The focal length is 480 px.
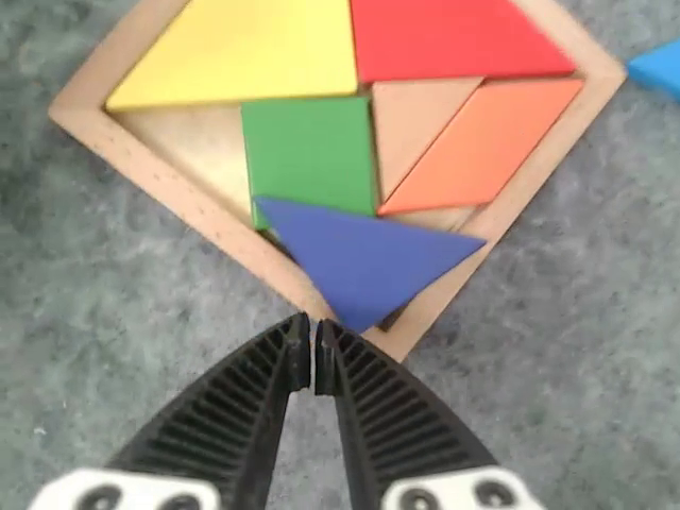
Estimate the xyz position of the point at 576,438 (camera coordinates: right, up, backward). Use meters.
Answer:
(0.084, -0.065, -0.167)

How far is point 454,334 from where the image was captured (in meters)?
0.159

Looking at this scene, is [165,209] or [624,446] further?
[624,446]

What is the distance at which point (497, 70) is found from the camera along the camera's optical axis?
14.3cm

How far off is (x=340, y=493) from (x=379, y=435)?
0.276 feet

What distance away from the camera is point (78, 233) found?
140 millimetres

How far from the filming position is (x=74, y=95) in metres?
0.128

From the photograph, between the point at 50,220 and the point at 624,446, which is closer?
the point at 50,220

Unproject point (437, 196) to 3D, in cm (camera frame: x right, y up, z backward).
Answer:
(3.0, 1.6, -14.3)

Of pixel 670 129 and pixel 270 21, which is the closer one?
pixel 270 21

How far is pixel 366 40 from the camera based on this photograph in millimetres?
137

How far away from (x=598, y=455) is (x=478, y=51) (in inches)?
5.58

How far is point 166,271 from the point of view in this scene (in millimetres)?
144

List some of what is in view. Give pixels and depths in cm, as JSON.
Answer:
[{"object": "green square", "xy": [307, 155], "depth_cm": 13.9}, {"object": "wooden tray", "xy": [159, 176], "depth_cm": 13.3}, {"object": "yellow triangle", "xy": [250, 54], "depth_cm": 13.4}, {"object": "dark blue triangle", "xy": [368, 260], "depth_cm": 13.9}, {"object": "grey tabletop", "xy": [105, 318], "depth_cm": 14.3}, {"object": "red triangle", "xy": [446, 37], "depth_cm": 14.0}]

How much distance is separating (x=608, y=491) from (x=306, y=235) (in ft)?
0.466

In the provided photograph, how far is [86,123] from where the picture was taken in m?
0.129

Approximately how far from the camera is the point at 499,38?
0.142m

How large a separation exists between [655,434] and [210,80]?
0.621 ft
